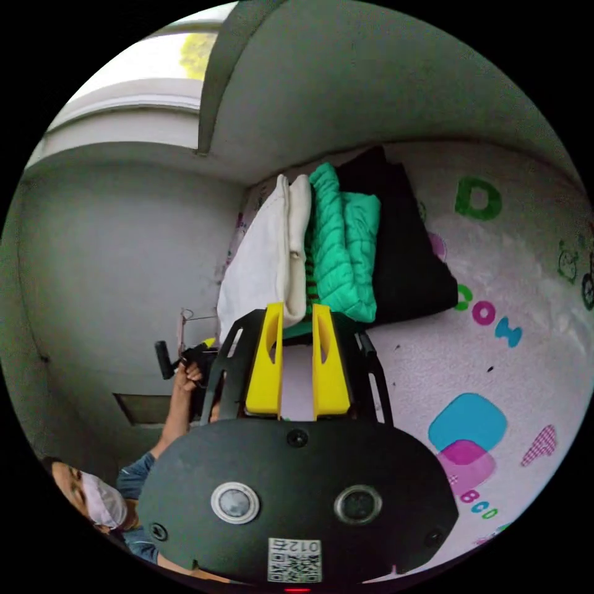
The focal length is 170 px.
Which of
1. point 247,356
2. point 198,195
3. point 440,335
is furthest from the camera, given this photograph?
point 198,195

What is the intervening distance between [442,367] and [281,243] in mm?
281

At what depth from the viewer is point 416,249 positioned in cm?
18.3

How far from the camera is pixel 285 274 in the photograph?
19.4cm

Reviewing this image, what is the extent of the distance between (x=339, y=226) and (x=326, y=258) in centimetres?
4.9

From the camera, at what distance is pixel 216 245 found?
41.98 inches

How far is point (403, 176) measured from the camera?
0.219 meters

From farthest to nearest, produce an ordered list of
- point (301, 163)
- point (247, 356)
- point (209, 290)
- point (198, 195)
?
point (209, 290) > point (198, 195) > point (301, 163) > point (247, 356)

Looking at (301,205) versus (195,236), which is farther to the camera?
(195,236)

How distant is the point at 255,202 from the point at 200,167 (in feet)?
1.208

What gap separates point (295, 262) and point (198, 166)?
0.944m

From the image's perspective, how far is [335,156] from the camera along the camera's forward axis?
37.0cm

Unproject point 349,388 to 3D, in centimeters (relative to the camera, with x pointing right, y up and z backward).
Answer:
(2.1, -3.6, -6.5)

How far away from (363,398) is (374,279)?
18.6cm

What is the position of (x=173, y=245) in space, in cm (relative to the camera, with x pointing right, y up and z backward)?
(-78.7, 35.2, -89.3)

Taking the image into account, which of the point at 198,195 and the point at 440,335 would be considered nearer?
the point at 440,335

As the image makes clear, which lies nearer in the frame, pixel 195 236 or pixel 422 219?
pixel 422 219

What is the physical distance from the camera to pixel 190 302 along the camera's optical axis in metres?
1.091

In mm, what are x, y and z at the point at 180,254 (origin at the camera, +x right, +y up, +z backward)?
(-760, 304, -941)

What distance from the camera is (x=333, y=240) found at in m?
0.205

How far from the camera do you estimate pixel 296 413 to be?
42.2 centimetres

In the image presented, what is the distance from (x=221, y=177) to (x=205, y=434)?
3.817ft

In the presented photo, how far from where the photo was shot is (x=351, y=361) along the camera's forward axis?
76mm
